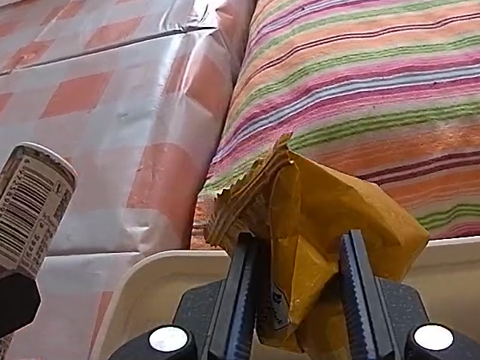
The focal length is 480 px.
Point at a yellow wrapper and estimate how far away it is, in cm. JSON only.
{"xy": [291, 200], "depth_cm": 10.8}
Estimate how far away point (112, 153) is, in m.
0.295
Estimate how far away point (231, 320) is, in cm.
8.5
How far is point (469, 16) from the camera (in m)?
0.339
